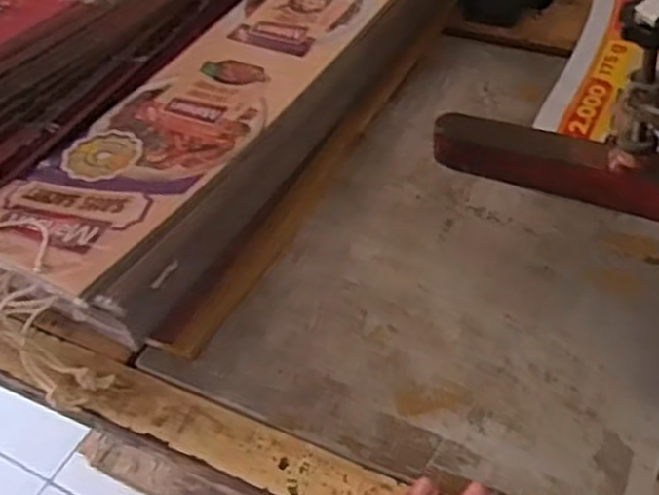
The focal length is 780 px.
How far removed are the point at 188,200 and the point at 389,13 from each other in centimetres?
25.9

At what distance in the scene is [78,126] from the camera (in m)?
0.635

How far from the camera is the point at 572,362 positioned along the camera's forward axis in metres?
0.466

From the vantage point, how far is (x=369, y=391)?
47.5 centimetres

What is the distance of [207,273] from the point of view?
53.9 cm

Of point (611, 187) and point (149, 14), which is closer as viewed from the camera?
point (611, 187)

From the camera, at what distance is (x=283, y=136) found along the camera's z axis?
0.569 meters

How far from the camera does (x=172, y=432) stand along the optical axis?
0.485 meters

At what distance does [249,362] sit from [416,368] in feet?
0.346

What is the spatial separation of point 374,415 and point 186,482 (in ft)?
3.534

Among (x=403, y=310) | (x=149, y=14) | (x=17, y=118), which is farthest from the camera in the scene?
(x=149, y=14)

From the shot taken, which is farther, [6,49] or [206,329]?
[6,49]

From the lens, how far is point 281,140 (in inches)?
22.34

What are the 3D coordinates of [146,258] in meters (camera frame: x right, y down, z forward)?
(-0.110, 0.005, 0.492)

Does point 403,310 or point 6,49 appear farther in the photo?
point 6,49

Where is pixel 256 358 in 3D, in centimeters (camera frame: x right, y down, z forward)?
(-4.4, 6.9, 50.2)

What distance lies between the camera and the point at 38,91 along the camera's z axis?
23.94 inches

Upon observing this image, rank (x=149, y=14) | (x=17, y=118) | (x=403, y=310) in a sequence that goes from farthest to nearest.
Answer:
(x=149, y=14) > (x=17, y=118) > (x=403, y=310)

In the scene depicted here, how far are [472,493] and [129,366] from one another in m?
0.234

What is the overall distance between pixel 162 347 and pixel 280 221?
0.389 ft

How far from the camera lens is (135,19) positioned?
657mm

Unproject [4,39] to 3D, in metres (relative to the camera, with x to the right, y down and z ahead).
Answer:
(-0.243, -0.158, 0.605)

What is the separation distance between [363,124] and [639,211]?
0.249 m
